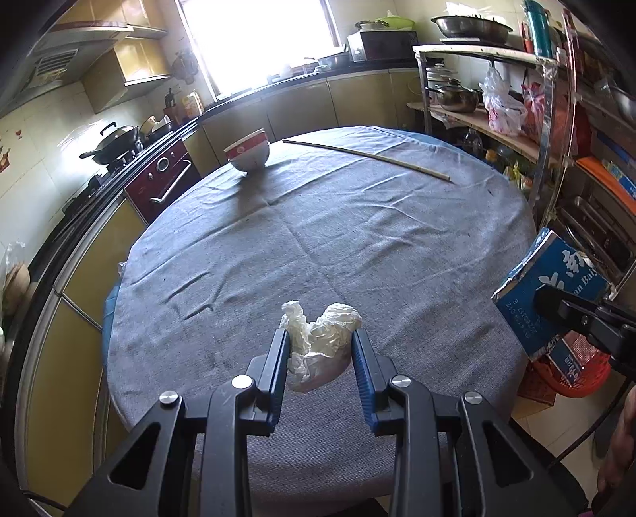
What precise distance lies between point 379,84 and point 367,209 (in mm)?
1416

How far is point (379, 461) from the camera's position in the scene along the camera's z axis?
0.500 feet

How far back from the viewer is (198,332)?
0.287 meters

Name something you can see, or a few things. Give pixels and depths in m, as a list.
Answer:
- crumpled white tissue (322, 341): 0.106 m
- round table (357, 222): 0.348 m

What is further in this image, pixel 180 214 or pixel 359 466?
pixel 180 214

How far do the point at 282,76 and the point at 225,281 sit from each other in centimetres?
186.4

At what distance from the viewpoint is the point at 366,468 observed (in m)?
0.151

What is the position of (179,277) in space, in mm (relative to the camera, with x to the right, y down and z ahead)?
(-241, 8, 376)

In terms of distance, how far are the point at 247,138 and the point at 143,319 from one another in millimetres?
452

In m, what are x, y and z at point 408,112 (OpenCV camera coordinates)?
(0.613, -1.089, 1.308)

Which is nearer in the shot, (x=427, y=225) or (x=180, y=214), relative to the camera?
(x=427, y=225)

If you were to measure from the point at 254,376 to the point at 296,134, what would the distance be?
1.623 m

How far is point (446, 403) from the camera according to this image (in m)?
0.067

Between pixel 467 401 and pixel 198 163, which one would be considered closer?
pixel 467 401

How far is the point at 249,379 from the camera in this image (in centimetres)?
7.8

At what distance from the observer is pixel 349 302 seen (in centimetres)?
26.4

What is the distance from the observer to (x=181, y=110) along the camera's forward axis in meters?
1.437

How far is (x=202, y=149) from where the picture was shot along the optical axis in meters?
1.242
